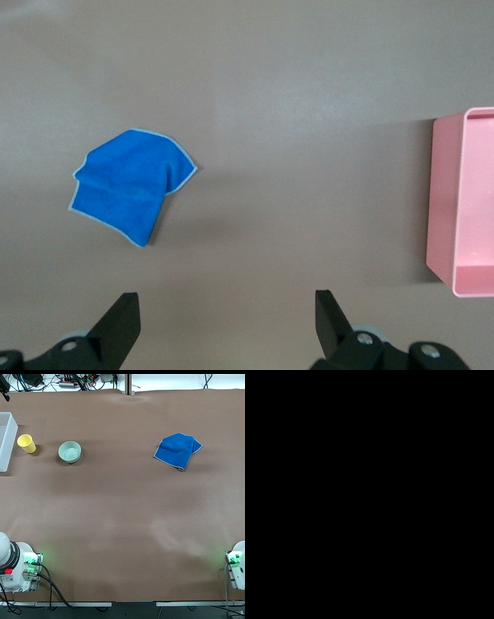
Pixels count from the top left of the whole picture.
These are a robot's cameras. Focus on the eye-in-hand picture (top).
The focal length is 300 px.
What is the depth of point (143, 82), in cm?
57.0
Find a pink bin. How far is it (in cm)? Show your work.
Position in the image: (443, 193)
Endpoints: (460, 113), (460, 297)
Size in the image = 297 - 113 = 184 px
Real size ≈ 31.3 cm
Depth = focal length × real size / size in the image = 300 × 31.3 / 184 = 51.0 cm
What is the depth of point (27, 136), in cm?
59.7
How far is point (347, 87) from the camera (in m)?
0.558
